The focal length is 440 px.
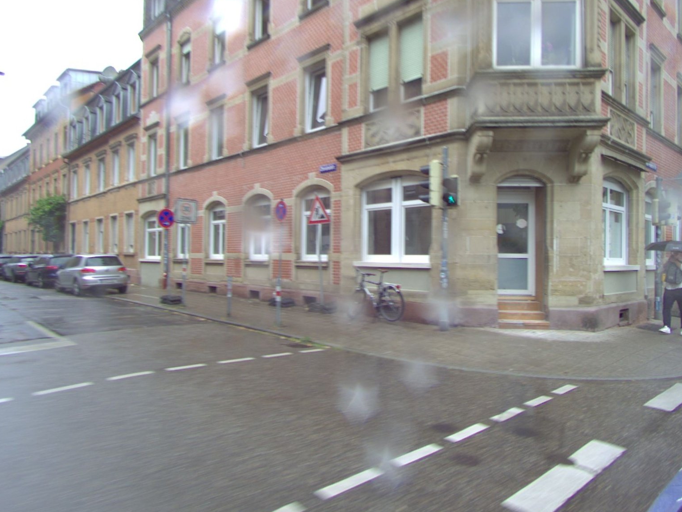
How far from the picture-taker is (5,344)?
7.22m

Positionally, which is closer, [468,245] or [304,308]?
[468,245]

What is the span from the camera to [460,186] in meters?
8.48

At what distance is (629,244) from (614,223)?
1.97ft

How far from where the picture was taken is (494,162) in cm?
889

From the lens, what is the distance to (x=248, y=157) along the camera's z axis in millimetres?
14490

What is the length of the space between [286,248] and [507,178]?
21.5 ft

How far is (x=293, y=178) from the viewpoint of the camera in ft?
42.1

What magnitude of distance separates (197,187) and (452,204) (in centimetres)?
1145

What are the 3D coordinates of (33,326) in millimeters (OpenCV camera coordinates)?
(-6180, 1359, 8909)

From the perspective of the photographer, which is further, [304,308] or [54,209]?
[54,209]

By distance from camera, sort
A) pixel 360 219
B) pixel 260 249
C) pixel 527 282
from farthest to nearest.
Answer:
pixel 260 249 → pixel 360 219 → pixel 527 282

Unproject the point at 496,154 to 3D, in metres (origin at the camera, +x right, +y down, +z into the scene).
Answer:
(3.15, -1.96, 8.88)

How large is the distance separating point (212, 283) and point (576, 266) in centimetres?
1180

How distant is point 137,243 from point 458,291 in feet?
54.7

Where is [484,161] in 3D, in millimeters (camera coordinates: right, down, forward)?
(2788, -1751, 8534)

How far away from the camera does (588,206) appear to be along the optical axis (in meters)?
8.76

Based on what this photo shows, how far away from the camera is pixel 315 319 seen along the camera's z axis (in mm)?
10332

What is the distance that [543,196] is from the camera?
9.20m

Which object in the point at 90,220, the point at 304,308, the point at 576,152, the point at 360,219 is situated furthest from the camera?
the point at 90,220

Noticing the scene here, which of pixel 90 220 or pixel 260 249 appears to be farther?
pixel 90 220

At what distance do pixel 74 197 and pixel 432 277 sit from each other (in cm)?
2725

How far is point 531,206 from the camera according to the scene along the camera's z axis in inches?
372
